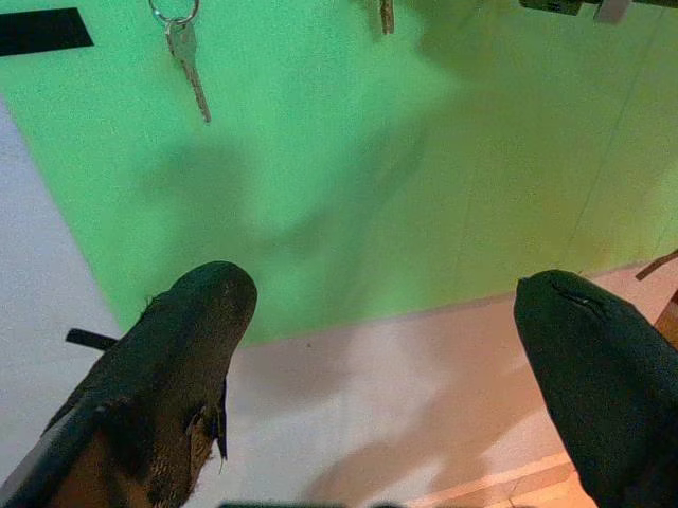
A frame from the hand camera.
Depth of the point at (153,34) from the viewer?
About 8.8 in
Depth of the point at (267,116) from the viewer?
About 10.6 in
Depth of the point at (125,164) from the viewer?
About 10.3 in
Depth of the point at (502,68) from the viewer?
About 11.4 in
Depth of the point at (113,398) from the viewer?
About 2.3 in
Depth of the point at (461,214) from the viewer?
About 14.4 in
